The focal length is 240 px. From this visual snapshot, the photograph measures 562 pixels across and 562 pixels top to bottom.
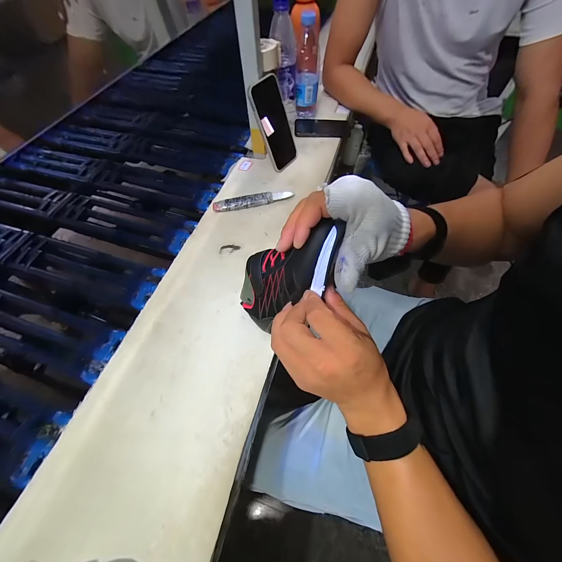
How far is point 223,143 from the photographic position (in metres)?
0.744

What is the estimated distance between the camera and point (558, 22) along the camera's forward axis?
48.5cm

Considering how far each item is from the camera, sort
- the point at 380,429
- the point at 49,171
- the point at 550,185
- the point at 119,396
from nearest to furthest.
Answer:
the point at 380,429 < the point at 550,185 < the point at 119,396 < the point at 49,171

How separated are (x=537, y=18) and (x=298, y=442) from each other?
100.0cm

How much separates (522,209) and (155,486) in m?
0.553

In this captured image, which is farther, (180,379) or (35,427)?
(35,427)

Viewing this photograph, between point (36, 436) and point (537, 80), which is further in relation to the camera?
point (537, 80)

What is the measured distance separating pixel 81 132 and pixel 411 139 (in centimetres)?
98.7

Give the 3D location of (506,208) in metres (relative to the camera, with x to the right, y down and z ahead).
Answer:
(0.304, -0.099, 0.320)

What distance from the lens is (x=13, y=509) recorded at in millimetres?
270

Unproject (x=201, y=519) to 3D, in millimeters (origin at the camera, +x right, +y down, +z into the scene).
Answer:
(-86, 259, 258)

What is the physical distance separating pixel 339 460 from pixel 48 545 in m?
0.385

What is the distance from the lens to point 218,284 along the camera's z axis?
403 millimetres

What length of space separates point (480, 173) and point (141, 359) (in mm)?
948

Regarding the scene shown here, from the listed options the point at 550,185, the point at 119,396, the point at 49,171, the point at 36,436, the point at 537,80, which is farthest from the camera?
the point at 49,171

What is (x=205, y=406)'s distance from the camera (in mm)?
316

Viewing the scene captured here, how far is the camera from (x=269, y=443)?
1.666ft

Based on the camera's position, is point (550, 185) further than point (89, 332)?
No

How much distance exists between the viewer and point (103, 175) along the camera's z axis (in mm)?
660

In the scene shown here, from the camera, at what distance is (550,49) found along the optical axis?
1.629 ft

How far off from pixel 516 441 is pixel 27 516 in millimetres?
494

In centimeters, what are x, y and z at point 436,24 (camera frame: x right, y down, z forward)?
(37.1, -61.2, 56.6)

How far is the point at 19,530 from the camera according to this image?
260mm
